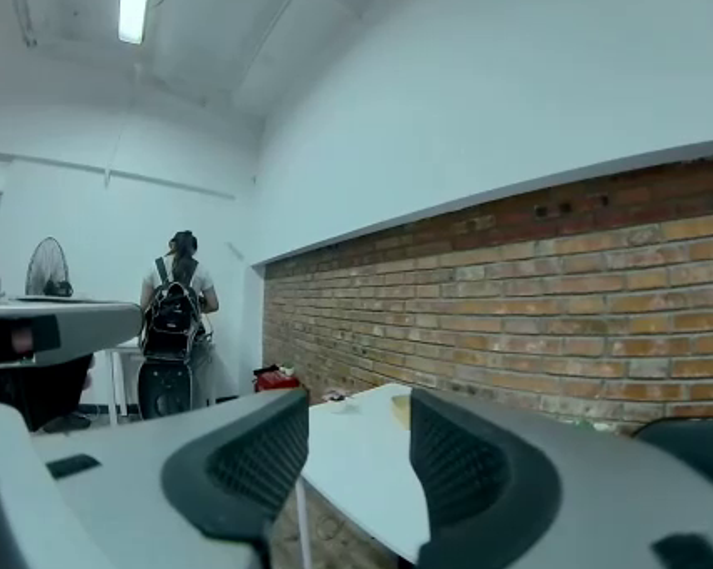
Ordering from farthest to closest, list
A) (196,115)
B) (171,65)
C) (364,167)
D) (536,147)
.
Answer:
(196,115)
(171,65)
(364,167)
(536,147)

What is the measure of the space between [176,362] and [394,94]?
5.695ft

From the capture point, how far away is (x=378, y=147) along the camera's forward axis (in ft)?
3.356

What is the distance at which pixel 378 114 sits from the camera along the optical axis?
1.031 meters

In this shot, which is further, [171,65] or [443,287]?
[171,65]

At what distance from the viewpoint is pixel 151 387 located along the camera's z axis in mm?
1114

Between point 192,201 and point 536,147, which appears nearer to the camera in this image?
point 536,147

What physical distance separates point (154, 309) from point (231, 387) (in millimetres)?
1427

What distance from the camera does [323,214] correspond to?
1.334 meters

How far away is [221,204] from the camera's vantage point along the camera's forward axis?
2226 millimetres

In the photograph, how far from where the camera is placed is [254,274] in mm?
2340

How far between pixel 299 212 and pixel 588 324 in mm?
1538

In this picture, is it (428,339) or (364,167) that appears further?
(364,167)

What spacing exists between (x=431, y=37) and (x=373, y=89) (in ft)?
1.257

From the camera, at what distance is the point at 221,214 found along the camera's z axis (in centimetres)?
223.0

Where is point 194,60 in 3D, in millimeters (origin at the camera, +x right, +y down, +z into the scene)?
(-1441, -1936, 1503)

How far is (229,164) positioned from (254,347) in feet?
6.109

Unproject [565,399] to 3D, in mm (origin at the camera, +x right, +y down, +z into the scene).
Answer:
(590, 338, 565)

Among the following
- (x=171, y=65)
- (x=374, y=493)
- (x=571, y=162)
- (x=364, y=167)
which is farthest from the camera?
(x=171, y=65)

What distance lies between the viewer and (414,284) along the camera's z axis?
1018mm

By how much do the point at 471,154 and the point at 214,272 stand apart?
2289 millimetres

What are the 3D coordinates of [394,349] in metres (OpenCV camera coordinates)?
(0.166, 0.285, 1.076)

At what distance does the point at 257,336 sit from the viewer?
2326 mm
